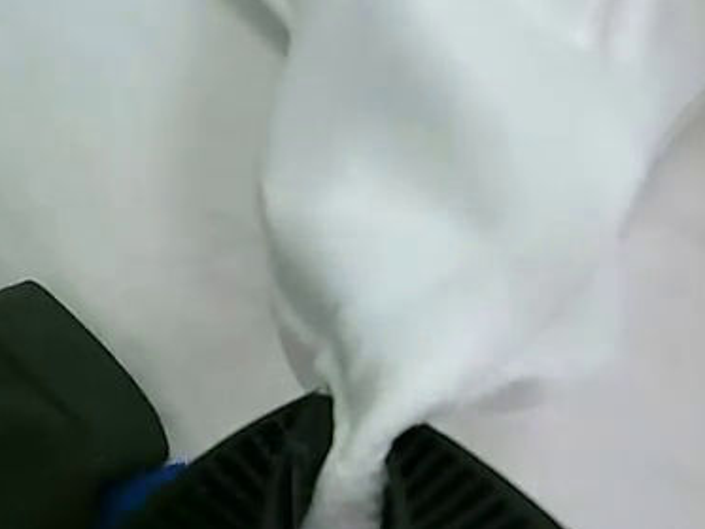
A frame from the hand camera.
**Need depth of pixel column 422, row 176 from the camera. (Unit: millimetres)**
146 millimeters.

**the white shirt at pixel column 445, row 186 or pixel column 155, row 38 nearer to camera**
The white shirt at pixel column 445, row 186.

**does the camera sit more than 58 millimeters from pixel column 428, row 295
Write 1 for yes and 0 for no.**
1

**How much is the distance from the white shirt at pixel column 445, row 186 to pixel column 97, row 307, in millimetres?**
113 millimeters.

